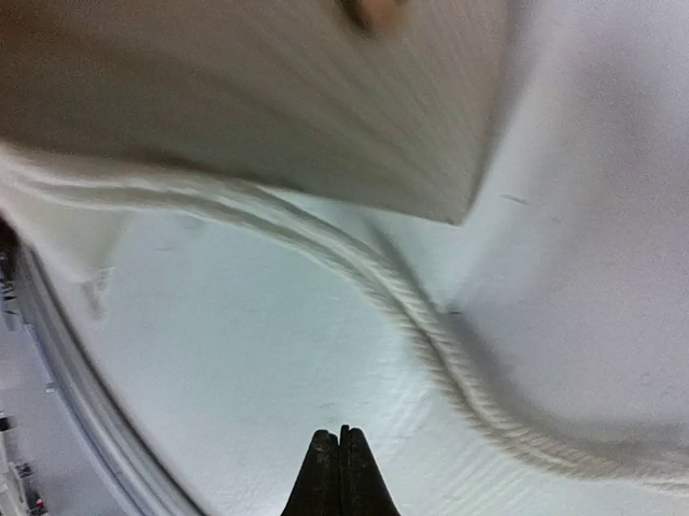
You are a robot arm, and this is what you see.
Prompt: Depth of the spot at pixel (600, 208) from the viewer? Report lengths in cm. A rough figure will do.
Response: 10 cm.

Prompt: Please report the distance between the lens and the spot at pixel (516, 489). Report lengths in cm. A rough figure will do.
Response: 11 cm.

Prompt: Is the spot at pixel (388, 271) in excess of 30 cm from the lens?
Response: No.

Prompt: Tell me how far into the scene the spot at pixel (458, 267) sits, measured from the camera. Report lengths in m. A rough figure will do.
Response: 0.12 m.

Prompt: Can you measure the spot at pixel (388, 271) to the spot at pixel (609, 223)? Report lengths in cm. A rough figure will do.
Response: 8 cm.

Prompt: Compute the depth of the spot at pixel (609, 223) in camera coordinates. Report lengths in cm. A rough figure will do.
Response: 10 cm.

